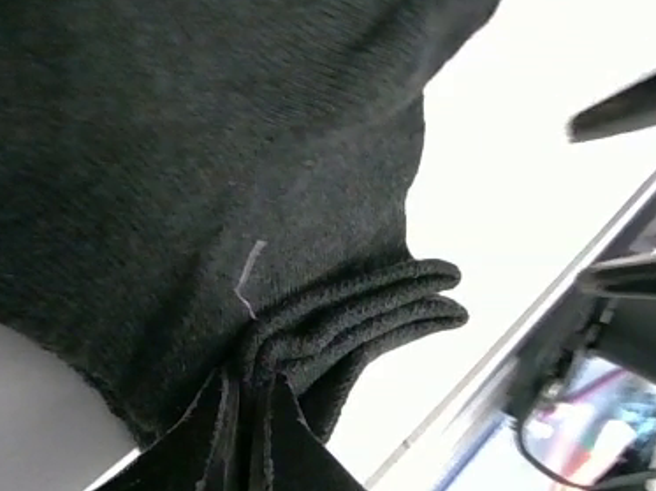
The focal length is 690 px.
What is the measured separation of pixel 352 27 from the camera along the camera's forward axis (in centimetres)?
12.5

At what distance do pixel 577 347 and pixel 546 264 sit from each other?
0.104 metres

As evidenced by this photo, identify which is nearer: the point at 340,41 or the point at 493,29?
the point at 340,41

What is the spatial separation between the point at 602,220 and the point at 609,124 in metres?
0.289

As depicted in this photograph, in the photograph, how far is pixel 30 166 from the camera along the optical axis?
93mm

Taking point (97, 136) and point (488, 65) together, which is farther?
point (488, 65)

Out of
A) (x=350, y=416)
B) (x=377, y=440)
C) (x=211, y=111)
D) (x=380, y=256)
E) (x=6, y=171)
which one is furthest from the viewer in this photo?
(x=377, y=440)

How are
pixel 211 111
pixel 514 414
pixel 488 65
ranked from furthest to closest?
1. pixel 514 414
2. pixel 488 65
3. pixel 211 111

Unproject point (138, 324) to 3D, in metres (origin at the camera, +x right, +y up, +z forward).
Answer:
(-0.033, -0.014, 0.117)

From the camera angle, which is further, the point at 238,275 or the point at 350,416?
the point at 350,416

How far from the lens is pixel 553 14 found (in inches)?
8.56

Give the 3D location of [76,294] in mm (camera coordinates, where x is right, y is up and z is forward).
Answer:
(-39, -8, 105)

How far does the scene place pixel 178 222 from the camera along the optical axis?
0.115 m

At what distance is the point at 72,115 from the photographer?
3.73 inches

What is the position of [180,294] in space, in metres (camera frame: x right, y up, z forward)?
(-0.027, -0.009, 0.122)

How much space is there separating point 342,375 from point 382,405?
3.36 inches

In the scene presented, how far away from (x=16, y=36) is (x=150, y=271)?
4.4 cm

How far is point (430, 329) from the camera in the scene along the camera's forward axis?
178mm

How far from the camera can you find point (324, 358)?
156 mm

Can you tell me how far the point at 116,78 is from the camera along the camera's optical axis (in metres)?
0.097

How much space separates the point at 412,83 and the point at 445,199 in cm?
7.9

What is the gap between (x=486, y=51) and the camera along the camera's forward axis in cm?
19.1

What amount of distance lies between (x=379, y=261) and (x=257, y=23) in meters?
0.074
